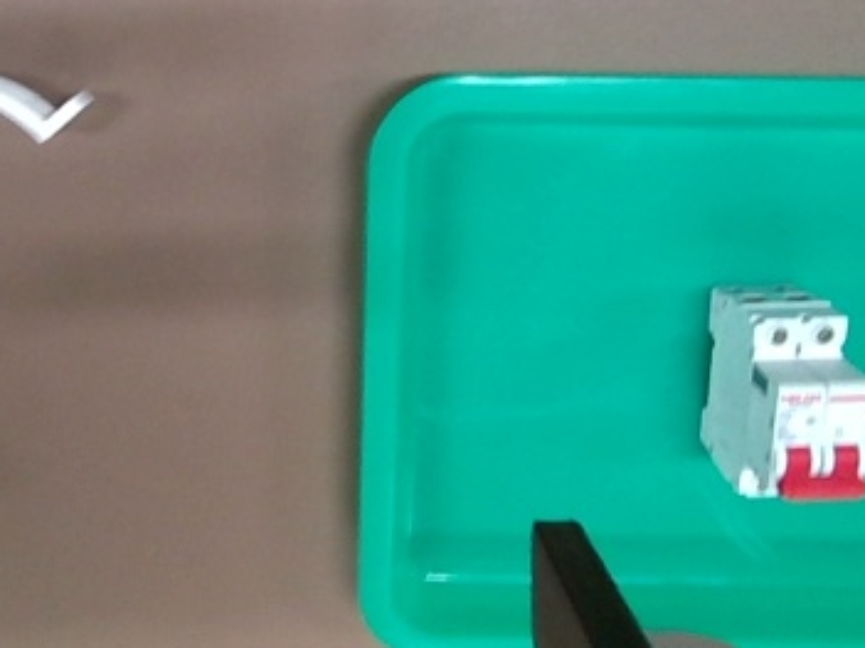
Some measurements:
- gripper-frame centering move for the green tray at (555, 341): right by 11.7 cm; down by 3.2 cm
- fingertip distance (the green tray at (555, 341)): 27.1 cm
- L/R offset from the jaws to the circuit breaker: right by 18.5 cm
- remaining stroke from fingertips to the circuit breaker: 17.6 cm
